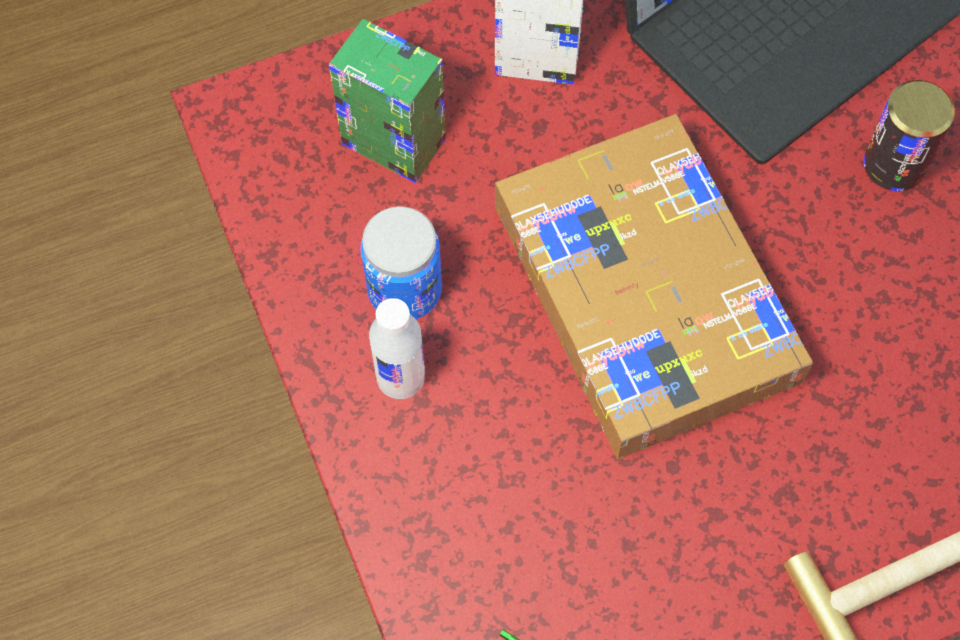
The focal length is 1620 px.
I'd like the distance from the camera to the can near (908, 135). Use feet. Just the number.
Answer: 5.3
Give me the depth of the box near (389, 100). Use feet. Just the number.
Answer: 5.2
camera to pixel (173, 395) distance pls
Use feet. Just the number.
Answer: 8.5
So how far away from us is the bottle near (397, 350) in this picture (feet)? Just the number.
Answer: 4.9
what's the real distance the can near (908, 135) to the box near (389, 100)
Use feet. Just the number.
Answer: 1.7
